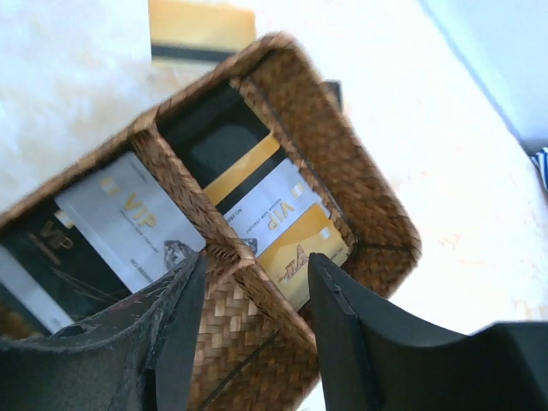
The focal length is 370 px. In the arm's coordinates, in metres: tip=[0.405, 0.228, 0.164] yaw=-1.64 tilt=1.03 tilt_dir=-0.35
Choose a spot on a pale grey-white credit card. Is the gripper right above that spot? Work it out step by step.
Pale grey-white credit card: at (125, 214)
Spot straight below the gripper: (180, 251)
Gap right in the image ≈ -0.041 m
Gap up in the image ≈ 0.025 m
Image right, in the arm's axes = (cos(yaw), sin(yaw)) = (cos(-1.64), sin(-1.64)) = (-0.069, -0.998)
Image up, in the arm's axes = (-sin(yaw), cos(yaw)) = (0.998, -0.069)
Move = gap right * image right + gap up * image up = -0.041 * (-0.069, -0.998) + 0.025 * (0.998, -0.069) = (0.028, 0.039) m
Goal = tip + move = (0.405, 0.228) + (0.028, 0.039) = (0.433, 0.267) m
Distance to move = sqrt(0.028^2 + 0.039^2) = 0.048 m
Lined up (within 0.02 m)? 0.048 >= 0.02, so no
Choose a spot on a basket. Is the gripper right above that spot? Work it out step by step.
Basket: at (256, 360)
Spot straight below the gripper: (180, 251)
Gap right in the image ≈ 0.061 m
Gap up in the image ≈ -0.086 m
Image right, in the arm's axes = (cos(yaw), sin(yaw)) = (cos(-1.64), sin(-1.64)) = (-0.069, -0.998)
Image up, in the arm's axes = (-sin(yaw), cos(yaw)) = (0.998, -0.069)
Move = gap right * image right + gap up * image up = 0.061 * (-0.069, -0.998) + (-0.086) * (0.998, -0.069) = (-0.090, -0.055) m
Goal = tip + move = (0.405, 0.228) + (-0.090, -0.055) = (0.315, 0.173) m
Distance to move = sqrt((-0.090)^2 + (-0.055)^2) = 0.105 m
Lined up (within 0.02 m)? 0.105 >= 0.02, so no
